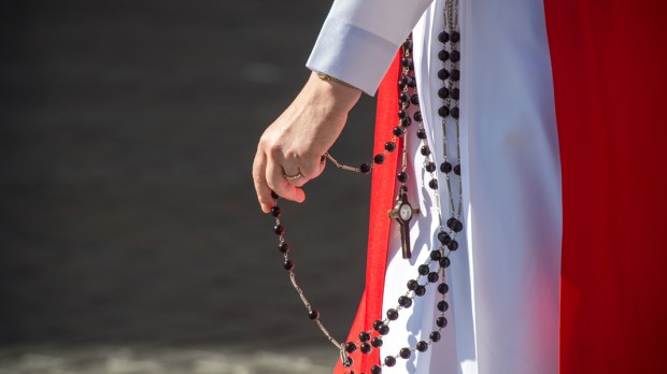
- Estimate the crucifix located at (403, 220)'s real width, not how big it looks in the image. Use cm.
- 2.9 centimetres
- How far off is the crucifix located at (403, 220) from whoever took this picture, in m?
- 1.625 metres
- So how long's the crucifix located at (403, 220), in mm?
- 63 millimetres
